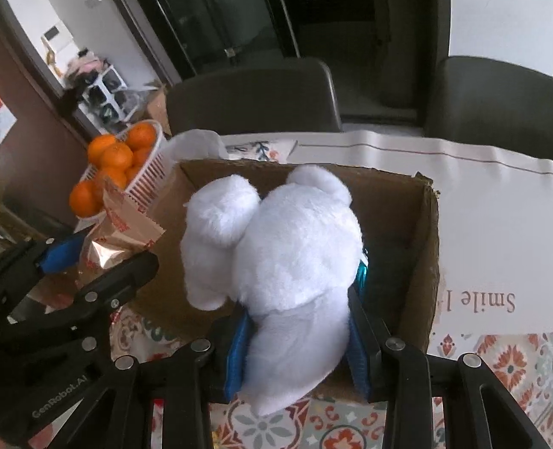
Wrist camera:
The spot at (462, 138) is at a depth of 361 mm.
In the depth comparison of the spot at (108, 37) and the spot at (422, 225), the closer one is the spot at (422, 225).
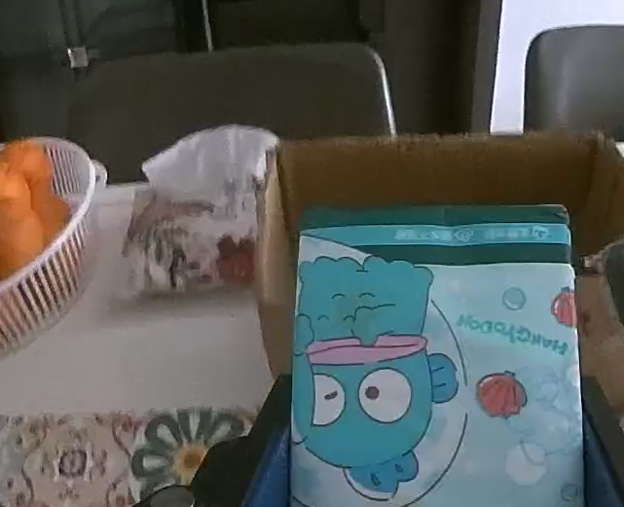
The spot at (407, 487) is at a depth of 94 mm.
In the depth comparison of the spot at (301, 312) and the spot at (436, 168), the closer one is the spot at (301, 312).
